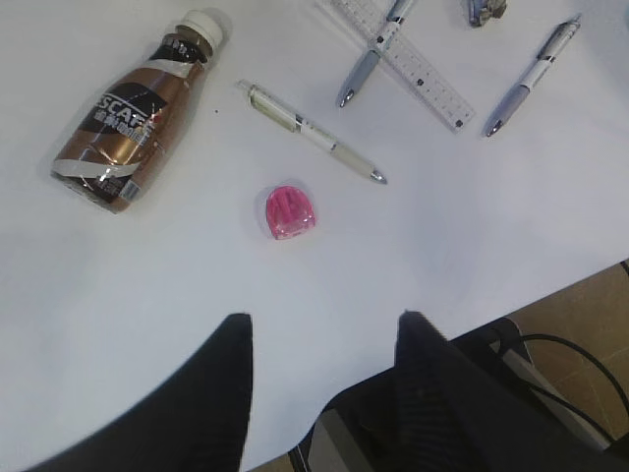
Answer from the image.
Can you measure pixel x=6, y=290 to pixel x=430, y=359? (in m) Just the number. 0.382
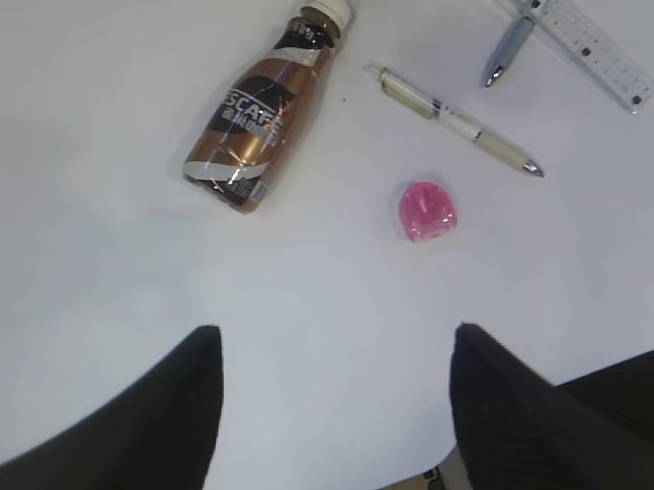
Can you measure pixel x=593, y=231 to pixel x=295, y=128? (in m) Just the number. 0.224
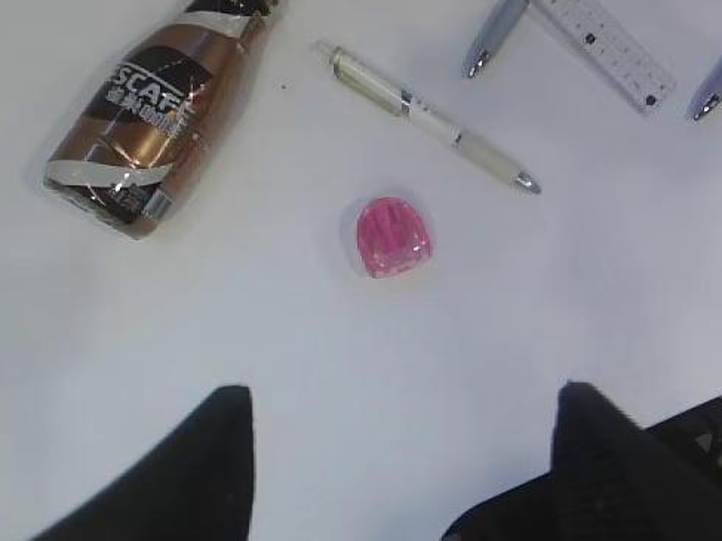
Can you measure pixel x=497, y=276 to pixel x=449, y=212? (in m) Just the number. 0.044
